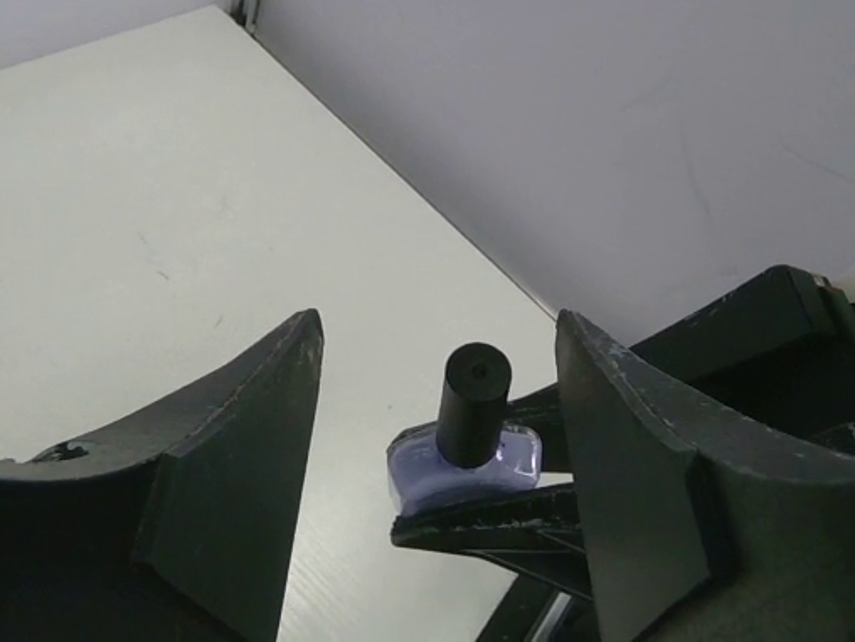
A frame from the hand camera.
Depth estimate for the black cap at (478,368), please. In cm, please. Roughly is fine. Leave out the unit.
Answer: 14
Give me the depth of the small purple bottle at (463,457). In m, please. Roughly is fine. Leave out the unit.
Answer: 0.16
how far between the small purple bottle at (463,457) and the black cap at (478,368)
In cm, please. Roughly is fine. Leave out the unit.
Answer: 3
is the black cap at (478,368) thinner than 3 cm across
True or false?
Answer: True.
